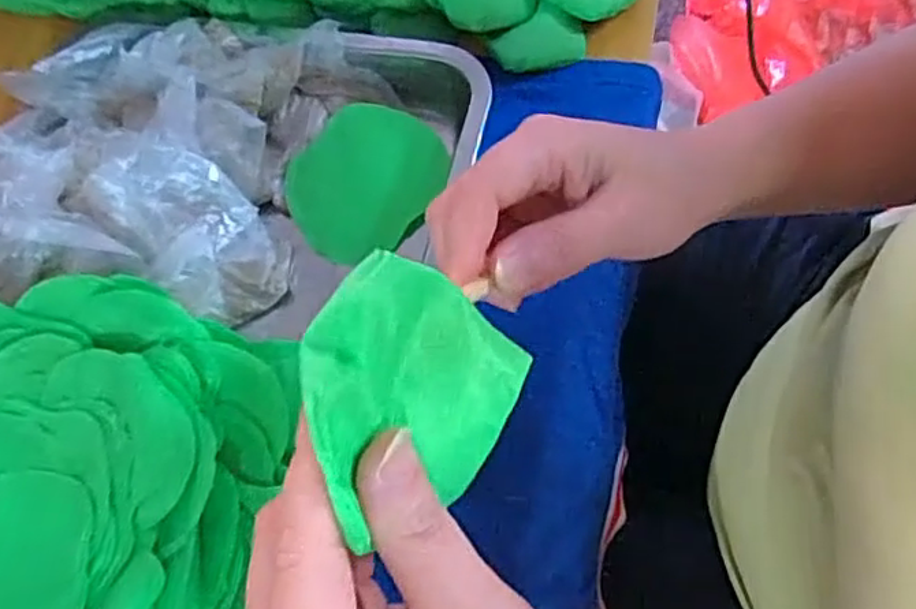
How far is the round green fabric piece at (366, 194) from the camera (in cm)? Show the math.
Edges: (423, 119), (309, 246)
Real span ≈ 9.3 cm
Span in pixels = √((423 − 309)² + (246 − 119)²) = 171 px
Focal length ≈ 800 px
Depth = focal length × real span / span in pixels = 800 × 9.3 / 171 = 43.5 cm
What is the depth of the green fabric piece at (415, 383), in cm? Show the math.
Edges: (529, 355), (346, 548)
Real span ≈ 6.6 cm
Span in pixels = √((529 − 346)² + (548 − 355)²) = 266 px
Depth = focal length × real span / span in pixels = 800 × 6.6 / 266 = 19.8 cm
